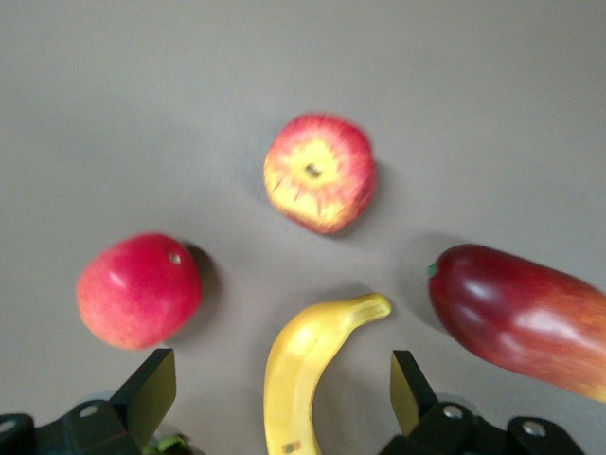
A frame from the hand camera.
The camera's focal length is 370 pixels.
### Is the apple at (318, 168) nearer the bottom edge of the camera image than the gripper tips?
no

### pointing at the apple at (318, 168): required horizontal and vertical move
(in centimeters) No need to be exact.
right: 2 and up: 9

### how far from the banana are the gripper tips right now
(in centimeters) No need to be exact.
7

